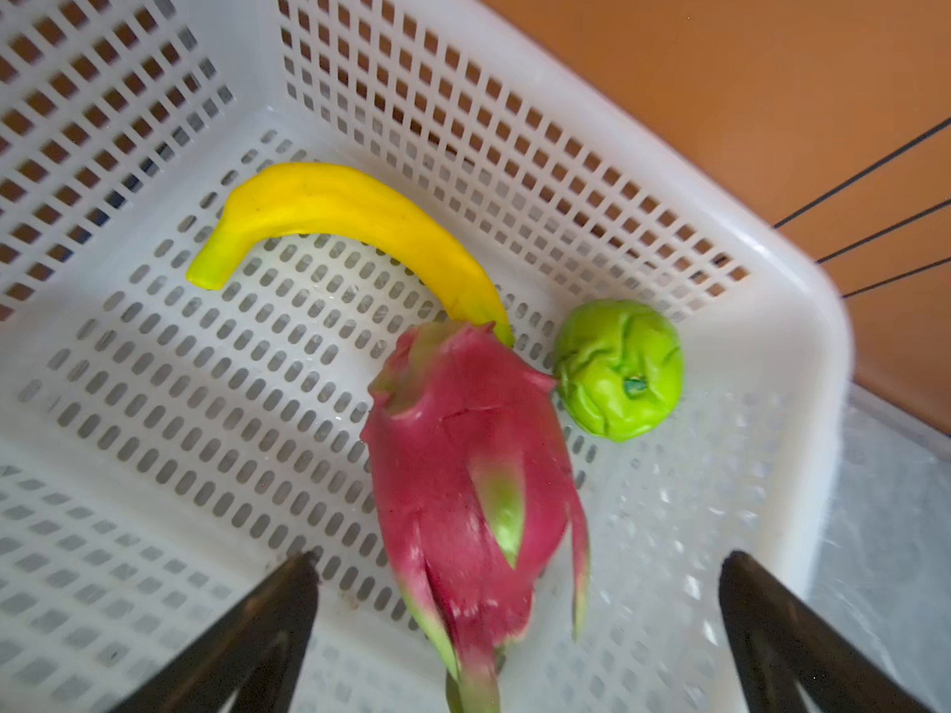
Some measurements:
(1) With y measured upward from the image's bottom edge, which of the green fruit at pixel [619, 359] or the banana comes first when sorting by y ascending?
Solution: the green fruit
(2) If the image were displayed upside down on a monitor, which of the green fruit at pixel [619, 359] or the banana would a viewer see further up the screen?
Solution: the green fruit
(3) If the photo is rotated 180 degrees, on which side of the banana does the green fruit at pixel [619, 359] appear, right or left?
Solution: left
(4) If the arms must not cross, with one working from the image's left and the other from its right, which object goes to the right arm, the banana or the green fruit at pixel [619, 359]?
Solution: the green fruit
